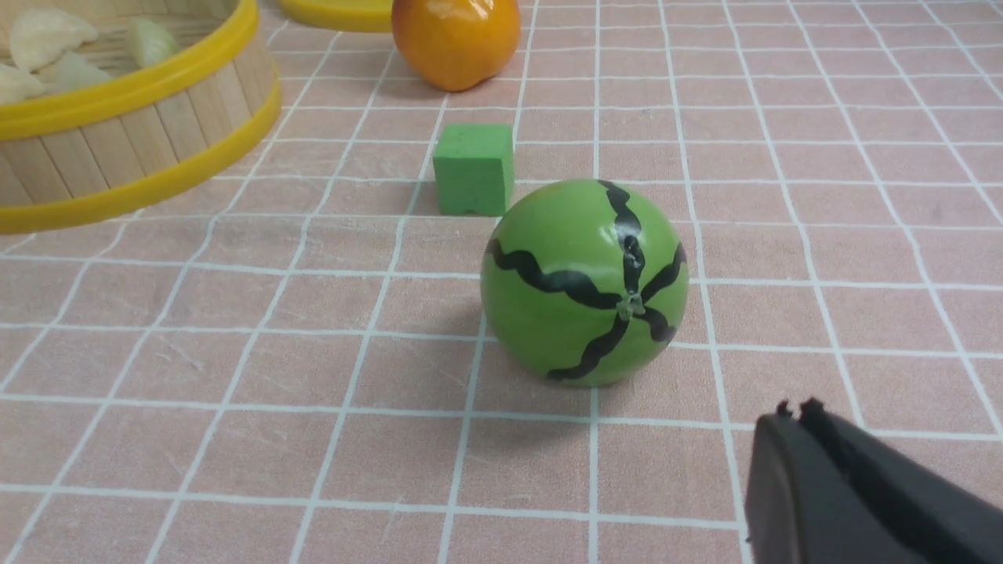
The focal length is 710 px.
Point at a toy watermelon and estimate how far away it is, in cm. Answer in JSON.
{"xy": [583, 265], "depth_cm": 23.1}
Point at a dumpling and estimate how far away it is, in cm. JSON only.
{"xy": [22, 87], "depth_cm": 43.7}
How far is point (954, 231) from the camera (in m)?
0.338
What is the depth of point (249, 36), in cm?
42.7
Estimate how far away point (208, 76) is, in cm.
39.6
